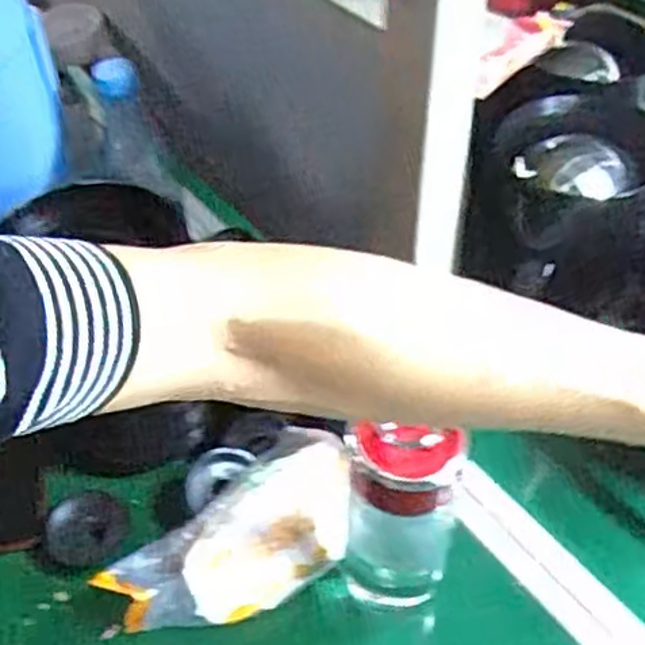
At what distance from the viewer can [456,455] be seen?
464 millimetres

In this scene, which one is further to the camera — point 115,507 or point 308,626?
point 115,507

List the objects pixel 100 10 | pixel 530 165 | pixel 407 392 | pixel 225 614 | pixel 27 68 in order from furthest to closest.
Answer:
pixel 100 10, pixel 530 165, pixel 27 68, pixel 225 614, pixel 407 392

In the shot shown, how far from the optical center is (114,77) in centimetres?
62.5

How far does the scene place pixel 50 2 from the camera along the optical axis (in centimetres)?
85.7

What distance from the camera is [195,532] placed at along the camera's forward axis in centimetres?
55.7

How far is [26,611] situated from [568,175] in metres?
0.516

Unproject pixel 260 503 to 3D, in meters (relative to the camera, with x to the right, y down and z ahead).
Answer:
(-0.042, 0.122, 0.571)

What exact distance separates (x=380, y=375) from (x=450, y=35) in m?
0.178

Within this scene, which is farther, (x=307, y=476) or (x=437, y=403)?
(x=307, y=476)

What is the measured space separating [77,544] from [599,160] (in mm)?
492

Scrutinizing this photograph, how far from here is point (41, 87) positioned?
2.030ft

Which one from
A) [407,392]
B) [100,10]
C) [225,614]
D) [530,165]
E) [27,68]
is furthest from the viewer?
[100,10]

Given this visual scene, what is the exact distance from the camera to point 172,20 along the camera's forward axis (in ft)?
2.585

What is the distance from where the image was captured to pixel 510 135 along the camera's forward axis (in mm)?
718

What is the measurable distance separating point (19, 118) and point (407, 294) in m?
0.396

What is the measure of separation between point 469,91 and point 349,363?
0.634 feet

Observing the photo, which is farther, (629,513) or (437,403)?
(629,513)

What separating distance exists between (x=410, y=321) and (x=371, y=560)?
25.7 cm

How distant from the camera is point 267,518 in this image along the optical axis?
570 mm

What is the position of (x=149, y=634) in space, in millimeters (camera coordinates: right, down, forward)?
(-117, 211, 566)

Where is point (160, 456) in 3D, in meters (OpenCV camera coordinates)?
(-0.126, 0.104, 0.652)

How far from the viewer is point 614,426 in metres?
0.361
